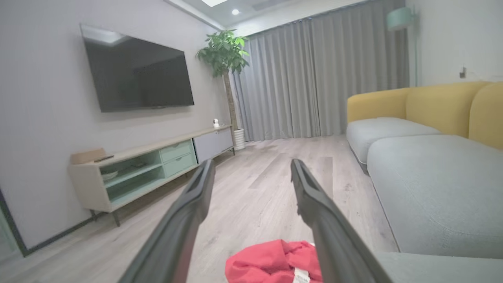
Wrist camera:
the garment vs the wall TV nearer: The garment.
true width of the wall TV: 0.7m.
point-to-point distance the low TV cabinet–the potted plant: 2.2m.
